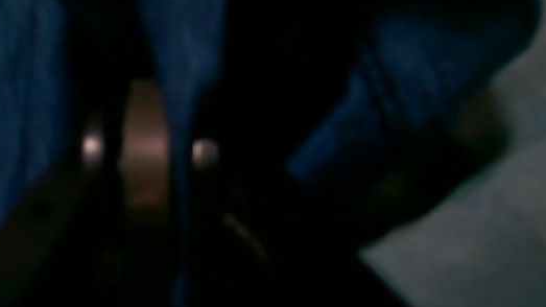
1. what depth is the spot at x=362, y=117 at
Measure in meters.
0.096 m.
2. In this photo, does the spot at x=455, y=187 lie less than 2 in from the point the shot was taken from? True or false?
false
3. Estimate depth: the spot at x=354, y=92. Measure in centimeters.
I'd estimate 9.7 cm.
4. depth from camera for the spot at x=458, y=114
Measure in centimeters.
That's 9.8 cm.
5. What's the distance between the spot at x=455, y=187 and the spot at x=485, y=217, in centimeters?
Looks like 0.8 cm.
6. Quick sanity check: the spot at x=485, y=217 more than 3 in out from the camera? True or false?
true
